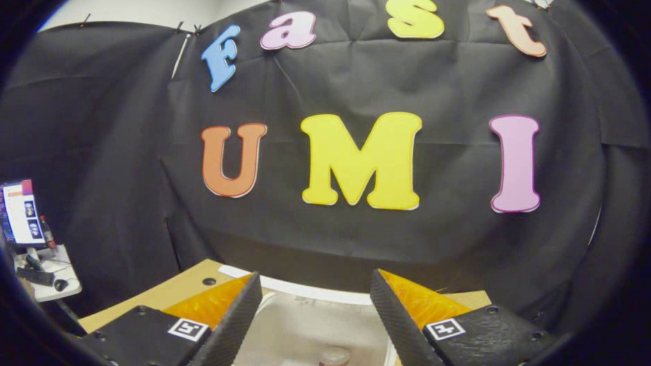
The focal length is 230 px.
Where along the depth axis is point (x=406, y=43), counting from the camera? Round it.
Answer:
Around 0.51 metres
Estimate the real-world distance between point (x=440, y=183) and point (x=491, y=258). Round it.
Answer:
Around 0.33 metres
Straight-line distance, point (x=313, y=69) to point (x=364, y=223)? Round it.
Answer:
Around 0.57 metres
